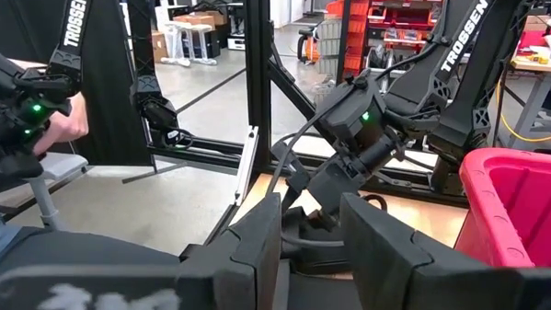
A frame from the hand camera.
The distance from the camera to the surface at x=543, y=139 is 1.84 meters.
The surface at x=225, y=144 has a depth from the camera of 0.67 meters.
Judging by eye, the surface at x=442, y=220 is 0.48 meters from the camera.
